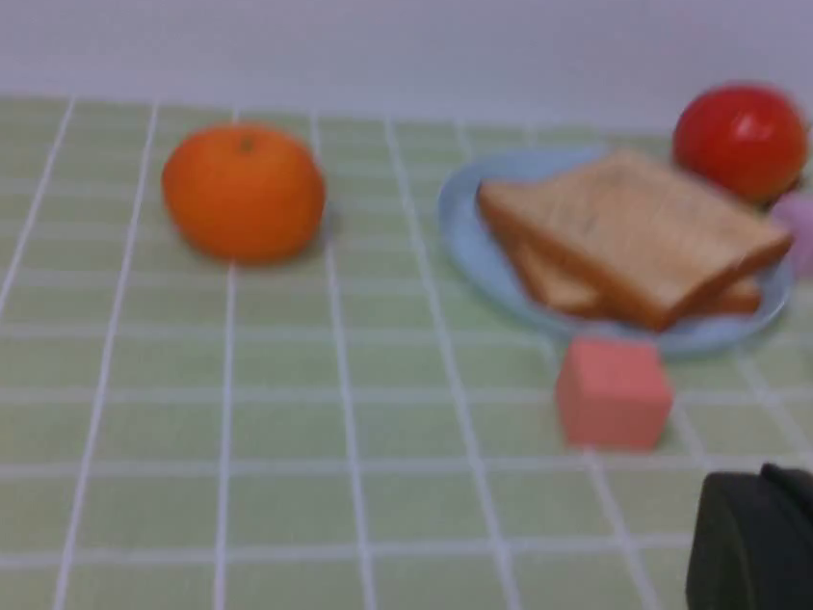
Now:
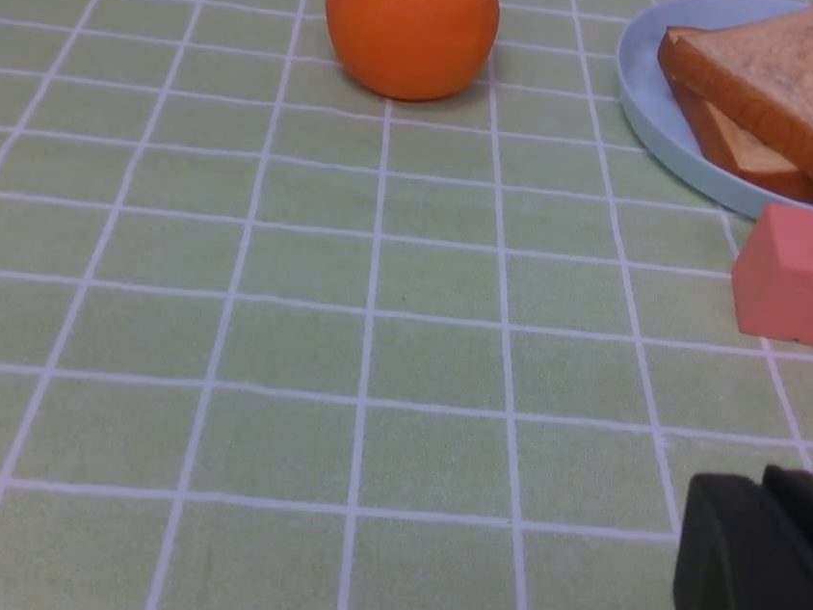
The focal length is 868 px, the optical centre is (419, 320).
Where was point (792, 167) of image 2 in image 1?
[595, 294]
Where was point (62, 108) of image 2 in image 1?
out of view
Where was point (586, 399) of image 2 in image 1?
[432, 526]
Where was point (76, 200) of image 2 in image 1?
out of view
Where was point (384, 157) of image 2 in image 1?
[230, 317]
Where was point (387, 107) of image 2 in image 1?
[231, 269]
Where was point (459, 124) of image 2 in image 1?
[300, 281]
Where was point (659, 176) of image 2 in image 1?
[484, 312]
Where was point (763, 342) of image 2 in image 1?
[587, 452]
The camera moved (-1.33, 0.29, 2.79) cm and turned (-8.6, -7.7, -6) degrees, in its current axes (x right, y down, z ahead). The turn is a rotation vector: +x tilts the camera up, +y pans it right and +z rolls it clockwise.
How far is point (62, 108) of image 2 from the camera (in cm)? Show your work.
Match in image 1: out of view, so can't triangulate
Depth ≈ 35.5 cm
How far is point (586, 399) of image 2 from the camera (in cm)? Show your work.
Match in image 1: (432, 526)
Lens distortion: small
Without the rotation = (432, 526) rotated by (8.6, 7.7, 6) degrees = (533, 400)
Parallax in x = 533 − 586 = -53 px
Pixels from centre = 533 − 419 = 114 px
Depth = (focal length × move right − pixels from centre × move ahead) ÷ parallax = (868 × (-1.33) − 114 × 2.79) ÷ (-53) = (-1154.44 − 318.06) ÷ (-53) = -1472.5 ÷ (-53) = 27.8 cm
